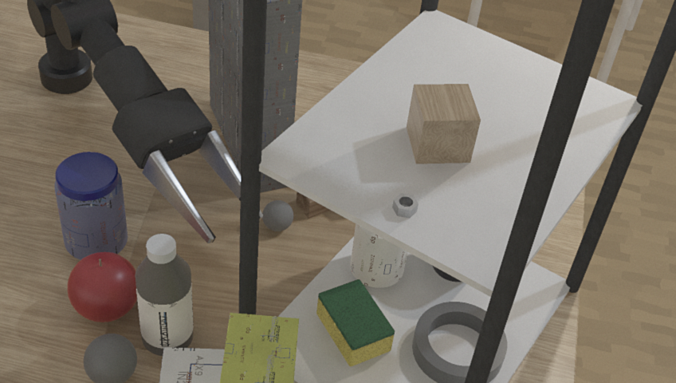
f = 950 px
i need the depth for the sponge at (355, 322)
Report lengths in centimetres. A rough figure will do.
Around 107 cm.
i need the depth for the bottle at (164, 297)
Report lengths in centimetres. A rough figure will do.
Around 100 cm.
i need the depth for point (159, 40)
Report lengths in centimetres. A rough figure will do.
Around 149 cm.
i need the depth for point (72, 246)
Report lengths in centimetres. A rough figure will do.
Around 114 cm.
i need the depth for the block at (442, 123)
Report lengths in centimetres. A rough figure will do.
Around 85 cm.
